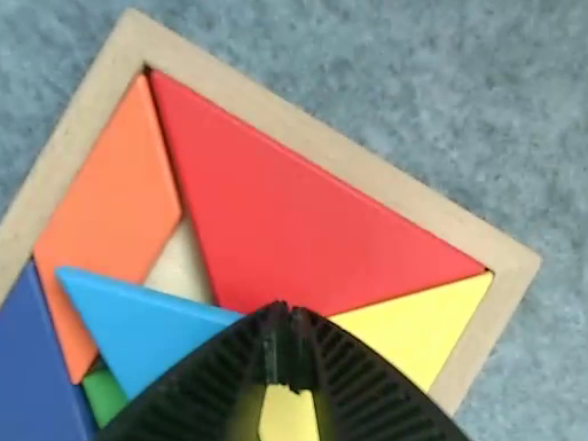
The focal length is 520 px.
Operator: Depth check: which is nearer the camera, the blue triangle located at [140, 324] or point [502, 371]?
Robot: Going with the blue triangle located at [140, 324].
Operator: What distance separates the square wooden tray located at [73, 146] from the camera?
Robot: Looks like 127mm.
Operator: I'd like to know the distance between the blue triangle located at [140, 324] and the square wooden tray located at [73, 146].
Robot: I get 45mm.
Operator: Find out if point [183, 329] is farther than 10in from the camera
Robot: no
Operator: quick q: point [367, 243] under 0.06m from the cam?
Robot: no
